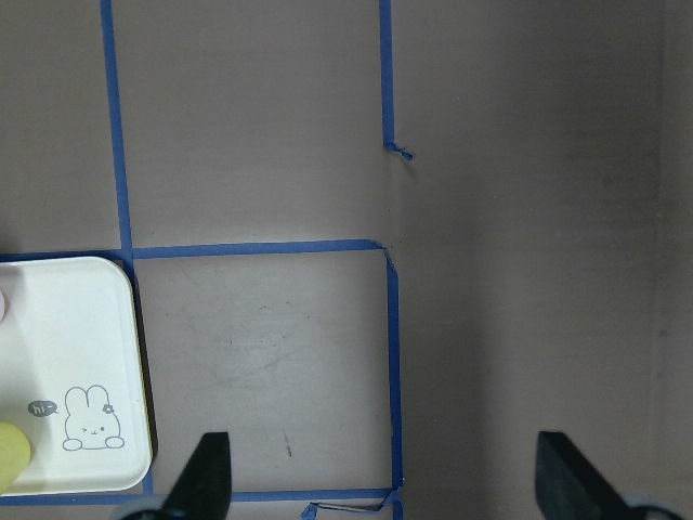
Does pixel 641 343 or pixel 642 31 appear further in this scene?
pixel 641 343

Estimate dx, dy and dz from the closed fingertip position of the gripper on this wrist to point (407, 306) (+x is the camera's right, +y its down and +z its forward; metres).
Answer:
(0.041, -0.017, 0.297)

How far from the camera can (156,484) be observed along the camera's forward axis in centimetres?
48.1

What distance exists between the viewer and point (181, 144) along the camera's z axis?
1.454ft

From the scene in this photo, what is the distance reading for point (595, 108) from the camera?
435 mm

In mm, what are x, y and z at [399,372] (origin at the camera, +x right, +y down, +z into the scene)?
(46, 102, 465)

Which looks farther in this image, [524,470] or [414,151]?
[524,470]

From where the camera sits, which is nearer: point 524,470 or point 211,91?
point 211,91

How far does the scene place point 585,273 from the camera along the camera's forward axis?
0.452 metres

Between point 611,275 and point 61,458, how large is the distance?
1.773 feet

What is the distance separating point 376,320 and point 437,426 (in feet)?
0.384

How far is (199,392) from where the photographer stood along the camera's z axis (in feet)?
1.542

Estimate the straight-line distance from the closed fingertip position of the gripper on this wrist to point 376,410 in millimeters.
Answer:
320

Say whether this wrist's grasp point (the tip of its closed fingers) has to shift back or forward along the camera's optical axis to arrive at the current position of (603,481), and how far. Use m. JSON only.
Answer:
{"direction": "back", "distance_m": 0.044}

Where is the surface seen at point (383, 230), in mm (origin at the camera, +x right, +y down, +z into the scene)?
(31, -29, 449)

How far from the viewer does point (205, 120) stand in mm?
440

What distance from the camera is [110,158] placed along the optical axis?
0.445m

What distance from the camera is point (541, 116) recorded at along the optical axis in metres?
0.436

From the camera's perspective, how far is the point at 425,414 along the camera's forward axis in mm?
470

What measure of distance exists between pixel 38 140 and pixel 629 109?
0.519 metres

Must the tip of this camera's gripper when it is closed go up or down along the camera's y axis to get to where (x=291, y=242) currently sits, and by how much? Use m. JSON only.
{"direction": "up", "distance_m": 0.075}

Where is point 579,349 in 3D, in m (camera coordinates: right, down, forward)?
(0.211, 0.080, 0.460)

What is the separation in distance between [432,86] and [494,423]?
31.1cm

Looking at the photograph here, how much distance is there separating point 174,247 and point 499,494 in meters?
0.383

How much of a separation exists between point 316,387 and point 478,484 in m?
0.180
